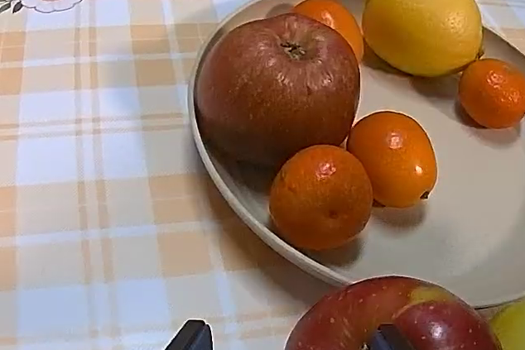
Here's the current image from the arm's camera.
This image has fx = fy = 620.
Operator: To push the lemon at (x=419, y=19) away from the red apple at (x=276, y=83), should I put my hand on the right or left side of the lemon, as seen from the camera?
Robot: Left.
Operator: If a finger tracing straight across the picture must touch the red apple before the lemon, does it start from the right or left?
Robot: Left.
